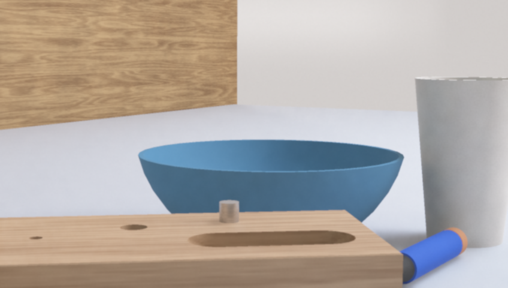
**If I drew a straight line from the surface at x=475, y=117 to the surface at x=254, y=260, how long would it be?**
23 centimetres

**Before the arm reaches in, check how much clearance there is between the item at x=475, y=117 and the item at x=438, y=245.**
2 centimetres

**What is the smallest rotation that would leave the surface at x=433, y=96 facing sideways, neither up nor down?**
6 degrees

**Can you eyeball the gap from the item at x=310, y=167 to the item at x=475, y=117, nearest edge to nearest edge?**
1 centimetre

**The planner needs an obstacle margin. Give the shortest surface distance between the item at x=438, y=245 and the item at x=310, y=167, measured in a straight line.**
4 centimetres

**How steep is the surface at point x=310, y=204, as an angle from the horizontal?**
63 degrees

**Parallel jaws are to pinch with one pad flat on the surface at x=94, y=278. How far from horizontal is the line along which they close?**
0 degrees

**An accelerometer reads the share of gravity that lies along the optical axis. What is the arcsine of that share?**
6 degrees

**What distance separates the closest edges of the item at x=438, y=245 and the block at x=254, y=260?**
2 centimetres

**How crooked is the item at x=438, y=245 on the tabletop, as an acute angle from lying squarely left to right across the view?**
56 degrees

